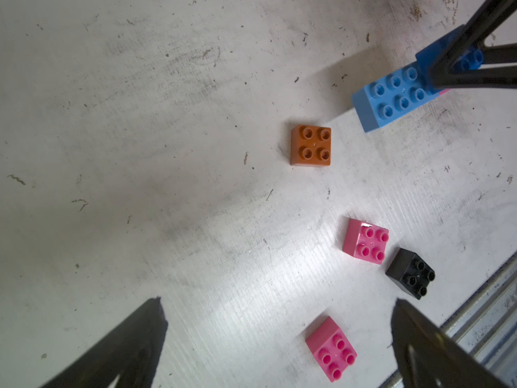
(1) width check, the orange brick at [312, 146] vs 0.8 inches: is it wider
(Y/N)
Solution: Y
